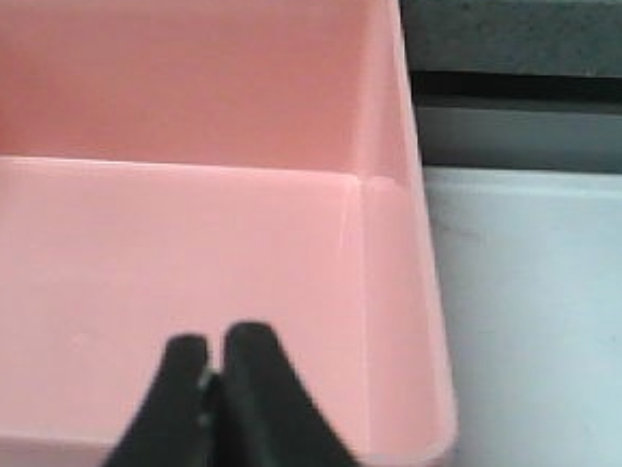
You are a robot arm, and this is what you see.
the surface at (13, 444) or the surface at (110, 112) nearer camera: surface at (13, 444)
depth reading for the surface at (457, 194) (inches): 21
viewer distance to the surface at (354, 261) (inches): 19
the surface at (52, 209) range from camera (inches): 20
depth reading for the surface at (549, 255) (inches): 20
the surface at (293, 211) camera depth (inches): 20
